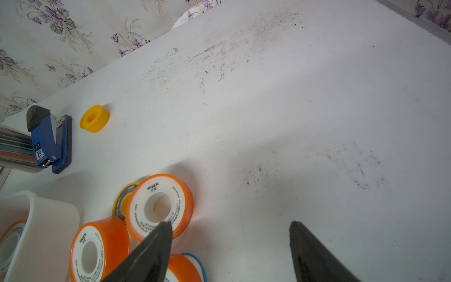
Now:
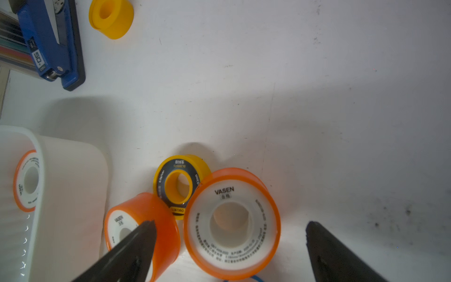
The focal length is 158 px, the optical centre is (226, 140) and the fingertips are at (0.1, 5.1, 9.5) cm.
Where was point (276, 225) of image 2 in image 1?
[185, 198]
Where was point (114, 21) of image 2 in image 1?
[95, 122]
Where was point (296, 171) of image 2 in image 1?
[203, 170]
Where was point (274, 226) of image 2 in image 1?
[184, 199]
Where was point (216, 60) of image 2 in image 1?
[156, 126]
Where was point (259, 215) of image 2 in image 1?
[175, 195]
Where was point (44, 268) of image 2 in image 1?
out of view
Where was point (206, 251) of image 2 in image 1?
[142, 230]
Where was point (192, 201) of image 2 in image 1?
[132, 197]
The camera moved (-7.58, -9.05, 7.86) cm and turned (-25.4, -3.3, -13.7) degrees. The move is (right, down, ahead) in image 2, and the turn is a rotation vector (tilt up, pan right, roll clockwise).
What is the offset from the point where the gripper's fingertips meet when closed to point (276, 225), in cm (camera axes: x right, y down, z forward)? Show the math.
Match in image 1: (185, 198)
Lens distortion: small
Without the rotation = (185, 198) rotated by (25.4, 3.3, 13.7) degrees = (193, 116)
Shift in y = 116 − 225 = -109 px
Pixels from centre = 116 − 140 = -24 px
Depth = (focal length × move down − pixels from centre × move ahead) / shift = (158 × (-9.05) − (-24) × 7.86) / (-109) = (-1429.9 − (-188.64)) / (-109) = -1241.26 / (-109) = 11.4 cm
Right of the camera ≈ 3.6 cm
Down from the camera ≈ 5.8 cm
Offset = (right, down, depth) − fingertips = (3.6, 5.8, 11.4) − (0.1, 5.1, 9.5) = (3.5, 0.7, 1.9) cm
Would closing now pinch that exact spot? maybe
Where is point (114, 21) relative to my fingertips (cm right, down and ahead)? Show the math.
Match in image 1: (95, 122)
Lens distortion: small, but non-square pixels can throw off triangulation
Depth ≈ 19.7 cm
Right of the camera ≈ -14.1 cm
Down from the camera ≈ -13.8 cm
Offset = (right, down, depth) − fingertips = (-14.1, -13.8, 19.7) − (0.1, 5.1, 9.5) = (-14.2, -18.9, 10.2) cm
Would closing now pinch that exact spot? no
